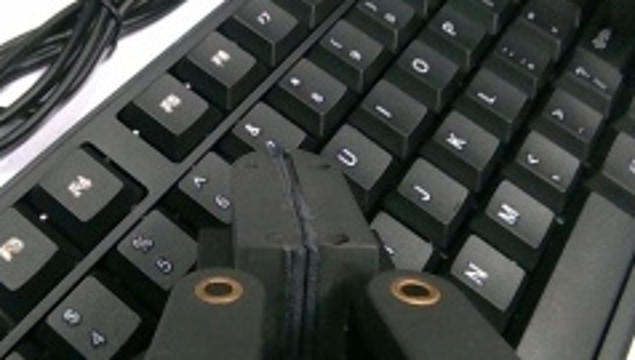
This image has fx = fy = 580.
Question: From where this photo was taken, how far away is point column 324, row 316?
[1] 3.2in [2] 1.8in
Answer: [1] 3.2in

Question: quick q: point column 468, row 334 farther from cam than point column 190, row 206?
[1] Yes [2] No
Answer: [2] No

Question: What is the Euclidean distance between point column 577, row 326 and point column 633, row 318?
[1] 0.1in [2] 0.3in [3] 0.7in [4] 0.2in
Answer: [3] 0.7in

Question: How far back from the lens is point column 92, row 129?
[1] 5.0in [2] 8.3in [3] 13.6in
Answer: [1] 5.0in

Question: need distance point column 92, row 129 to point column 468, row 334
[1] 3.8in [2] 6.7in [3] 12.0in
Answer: [1] 3.8in

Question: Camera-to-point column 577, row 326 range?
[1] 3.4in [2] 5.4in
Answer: [2] 5.4in

